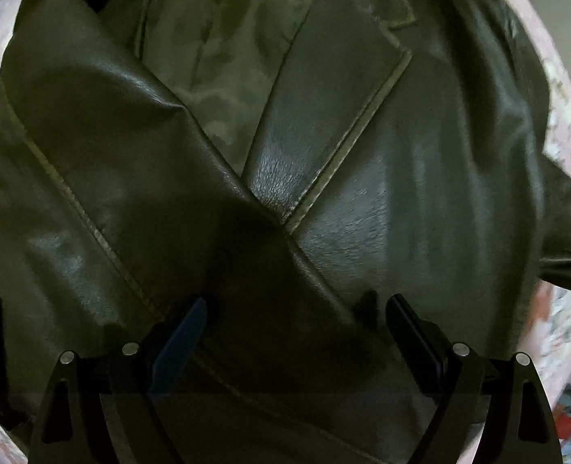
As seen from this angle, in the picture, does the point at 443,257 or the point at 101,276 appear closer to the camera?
the point at 101,276

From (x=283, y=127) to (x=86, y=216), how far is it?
11.7 centimetres

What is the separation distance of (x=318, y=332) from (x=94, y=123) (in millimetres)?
173

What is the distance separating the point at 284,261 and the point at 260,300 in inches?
0.91

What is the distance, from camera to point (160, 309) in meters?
0.111

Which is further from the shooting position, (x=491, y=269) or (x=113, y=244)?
(x=491, y=269)

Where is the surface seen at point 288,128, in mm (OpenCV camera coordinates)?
(1, -53, 120)

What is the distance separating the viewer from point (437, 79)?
5.07 inches

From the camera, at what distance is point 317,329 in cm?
12.5

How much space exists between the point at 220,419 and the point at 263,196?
135 mm

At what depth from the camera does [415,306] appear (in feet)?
0.452

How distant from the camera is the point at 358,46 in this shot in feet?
0.395

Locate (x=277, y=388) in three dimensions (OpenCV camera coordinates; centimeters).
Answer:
(-0.5, 8.9, 12.2)

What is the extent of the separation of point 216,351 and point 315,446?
100mm

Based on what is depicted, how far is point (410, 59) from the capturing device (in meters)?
0.125

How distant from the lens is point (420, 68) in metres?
0.127

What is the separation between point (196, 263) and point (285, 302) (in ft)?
0.159

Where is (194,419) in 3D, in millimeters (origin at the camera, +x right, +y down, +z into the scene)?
(-57, 115, 115)

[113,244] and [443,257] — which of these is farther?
[443,257]

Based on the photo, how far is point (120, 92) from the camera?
102mm

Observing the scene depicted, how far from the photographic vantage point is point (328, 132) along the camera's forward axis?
123 mm
